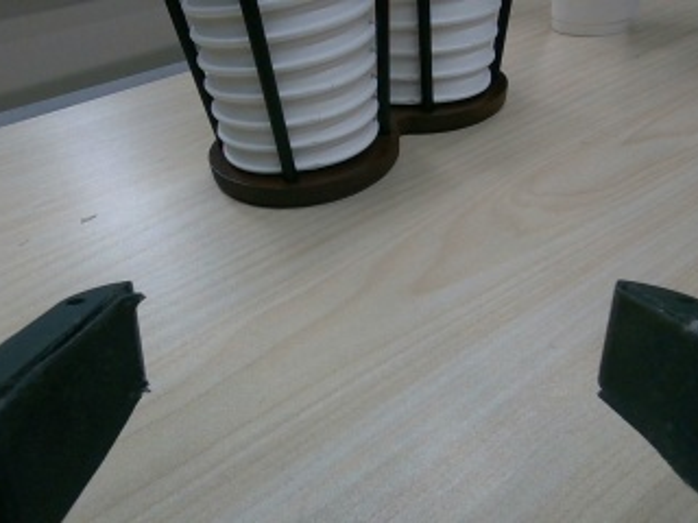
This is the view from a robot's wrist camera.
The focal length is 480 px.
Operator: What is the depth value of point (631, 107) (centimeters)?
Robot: 28.0 centimeters.
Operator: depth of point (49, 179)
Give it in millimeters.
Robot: 275 millimeters from the camera.
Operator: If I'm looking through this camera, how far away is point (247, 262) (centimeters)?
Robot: I'd say 20.0 centimeters.
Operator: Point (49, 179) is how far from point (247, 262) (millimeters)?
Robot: Best guess: 163 millimeters.
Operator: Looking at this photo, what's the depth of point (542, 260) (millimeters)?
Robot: Maybe 185 millimeters.
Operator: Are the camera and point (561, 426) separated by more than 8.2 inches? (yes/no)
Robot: No
